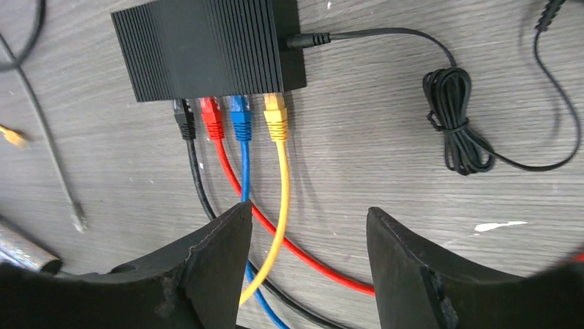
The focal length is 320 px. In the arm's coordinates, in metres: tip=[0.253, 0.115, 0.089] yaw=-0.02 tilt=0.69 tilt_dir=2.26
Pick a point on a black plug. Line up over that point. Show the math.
Black plug: at (184, 114)
Spot straight below the gripper: (361, 163)
Error right in the picture ≈ -0.139 m
Error up in the picture ≈ 0.024 m
Picture right, in the arm's axes = (cos(yaw), sin(yaw)) = (cos(-0.02), sin(-0.02)) = (1.000, -0.020)
Picture up, in the arm's axes = (-sin(yaw), cos(yaw)) = (0.020, 1.000)
Move = error right × picture right + error up × picture up = -0.139 × (1.000, -0.020) + 0.024 × (0.020, 1.000) = (-0.139, 0.027) m
Target = tip + move = (0.253, 0.115) + (-0.139, 0.027) = (0.114, 0.142) m
Length of the move = √((-0.139)² + 0.027²) = 0.142 m
Lined up to begin with (within 0.02 m)? 0.142 ≥ 0.02, so no
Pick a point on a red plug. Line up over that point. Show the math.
Red plug: at (212, 113)
Spot straight below the gripper: (361, 163)
Error right in the picture ≈ -0.110 m
Error up in the picture ≈ 0.027 m
Picture right, in the arm's axes = (cos(yaw), sin(yaw)) = (cos(-0.02), sin(-0.02)) = (1.000, -0.020)
Picture up, in the arm's axes = (-sin(yaw), cos(yaw)) = (0.020, 1.000)
Move = error right × picture right + error up × picture up = -0.110 × (1.000, -0.020) + 0.027 × (0.020, 1.000) = (-0.109, 0.029) m
Target = tip + move = (0.253, 0.115) + (-0.109, 0.029) = (0.144, 0.144) m
Length of the move = √((-0.109)² + 0.029²) = 0.113 m
Lined up to begin with (within 0.02 m)? 0.113 ≥ 0.02, so no
